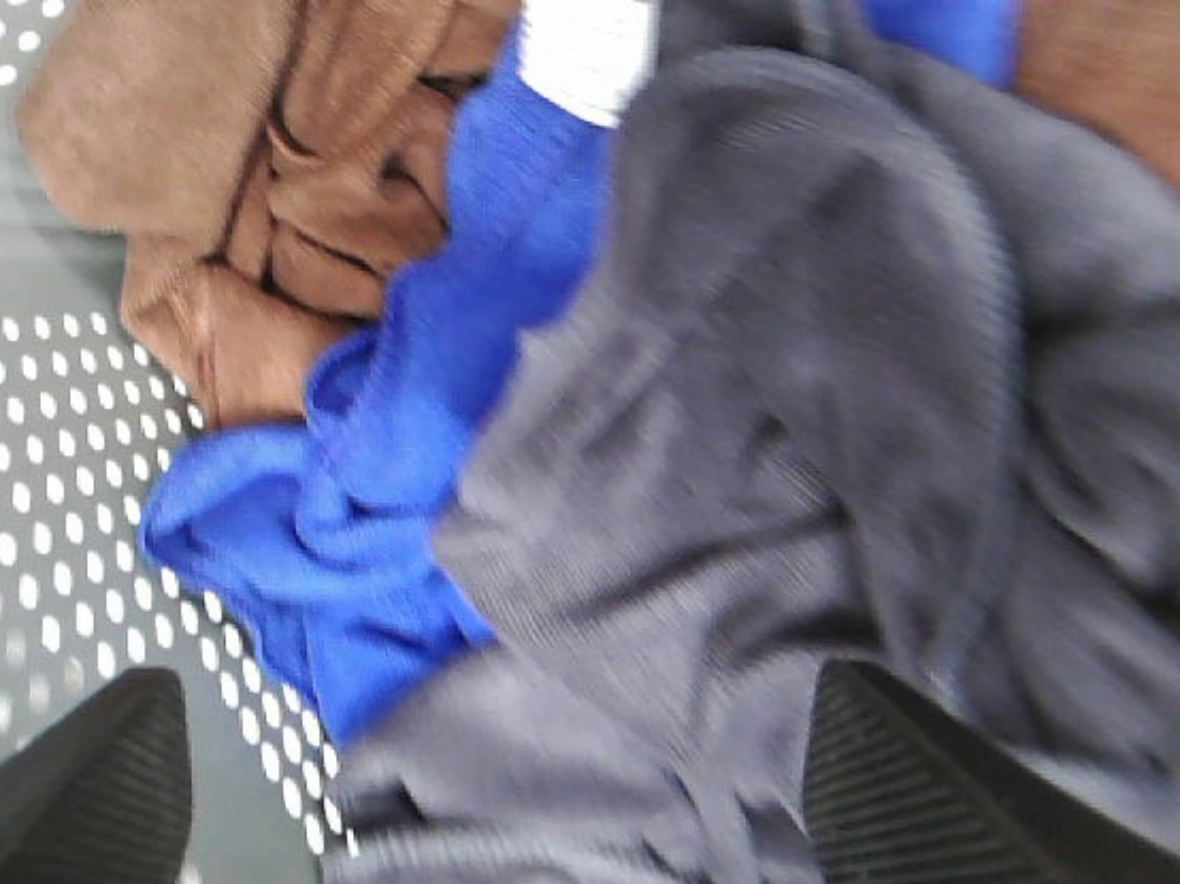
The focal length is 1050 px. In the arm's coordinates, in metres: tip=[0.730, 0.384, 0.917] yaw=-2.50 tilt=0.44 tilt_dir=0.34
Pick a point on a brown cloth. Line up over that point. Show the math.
Brown cloth: at (258, 139)
Spot straight below the gripper: (727, 478)
Error right in the image ~ -0.115 m
Error up in the image ~ 0.075 m
Image right, in the arm's axes = (cos(yaw), sin(yaw)) = (cos(-2.50), sin(-2.50)) = (-0.801, -0.598)
Image up, in the arm's axes = (-sin(yaw), cos(yaw)) = (0.598, -0.801)
Move = error right * image right + error up * image up = -0.115 * (-0.801, -0.598) + 0.075 * (0.598, -0.801) = (0.137, 0.009) m
Target = tip + move = (0.730, 0.384) + (0.137, 0.009) = (0.867, 0.393) m
Length of the move = sqrt(0.137**2 + 0.009**2) = 0.137 m
Already lined up (within 0.02 m)? 0.137 >= 0.02, so no
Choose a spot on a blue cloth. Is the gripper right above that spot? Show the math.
Blue cloth: at (301, 522)
Spot straight below the gripper: (727, 478)
Error right in the image ~ -0.099 m
Error up in the image ~ -0.017 m
Image right, in the arm's axes = (cos(yaw), sin(yaw)) = (cos(-2.50), sin(-2.50)) = (-0.801, -0.598)
Image up, in the arm's axes = (-sin(yaw), cos(yaw)) = (0.598, -0.801)
Move = error right * image right + error up * image up = -0.099 * (-0.801, -0.598) + (-0.017) * (0.598, -0.801) = (0.069, 0.073) m
Target = tip + move = (0.730, 0.384) + (0.069, 0.073) = (0.799, 0.457) m
Length of the move = sqrt(0.069**2 + 0.073**2) = 0.100 m
Lined up (within 0.02 m)? 0.100 >= 0.02, so no
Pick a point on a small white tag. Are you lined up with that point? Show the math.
Small white tag: at (586, 52)
Spot straight below the gripper: (727, 478)
Error right in the image ~ -0.028 m
Error up in the image ~ 0.090 m
Image right, in the arm's axes = (cos(yaw), sin(yaw)) = (cos(-2.50), sin(-2.50)) = (-0.801, -0.598)
Image up, in the arm's axes = (-sin(yaw), cos(yaw)) = (0.598, -0.801)
Move = error right * image right + error up * image up = -0.028 * (-0.801, -0.598) + 0.090 * (0.598, -0.801) = (0.076, -0.055) m
Target = tip + move = (0.730, 0.384) + (0.076, -0.055) = (0.806, 0.329) m
Length of the move = sqrt(0.076**2 + (-0.055)**2) = 0.094 m
Lined up (within 0.02 m)? 0.094 >= 0.02, so no
